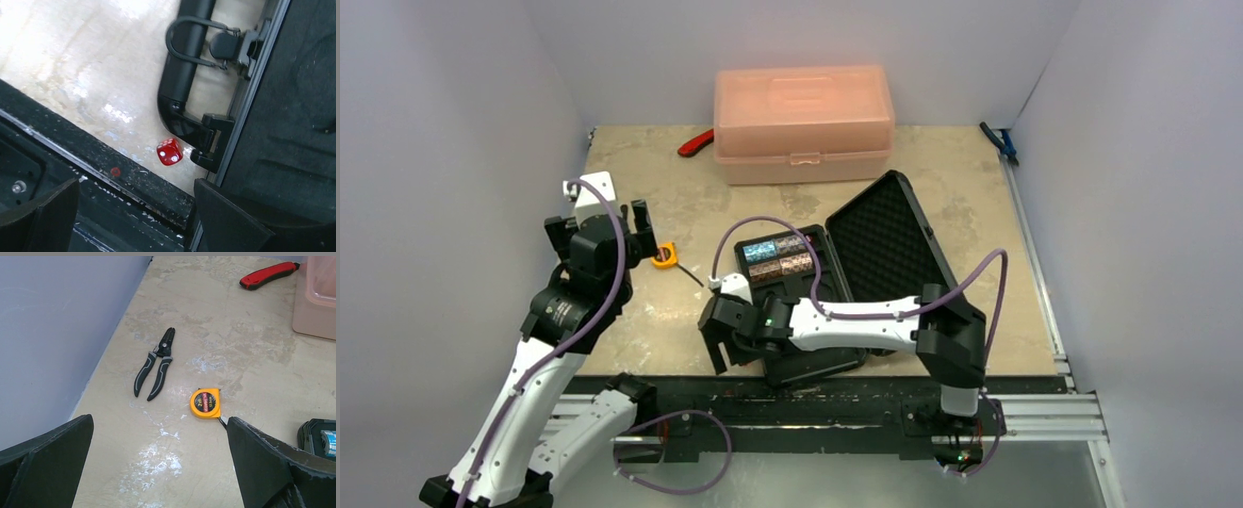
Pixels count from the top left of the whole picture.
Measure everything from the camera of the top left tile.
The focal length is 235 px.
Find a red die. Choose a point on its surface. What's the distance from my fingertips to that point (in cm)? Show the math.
Where the fingertips would meet: pixel (137, 183), depth ~ 14.6 cm
Red die: pixel (169, 151), depth ~ 19.5 cm
Forward = object depth - fingertip depth = 19.5 - 14.6 = 4.9 cm
Right of the fingertips ~ 2.6 cm
Down from the fingertips ~ -1.4 cm
Distance = sqrt(forward**2 + right**2 + down**2) = sqrt(4.9**2 + 2.6**2 + (-1.4)**2) = 5.7 cm
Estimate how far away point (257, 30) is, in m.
0.14
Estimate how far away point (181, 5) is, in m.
0.17
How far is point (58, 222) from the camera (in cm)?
10.4
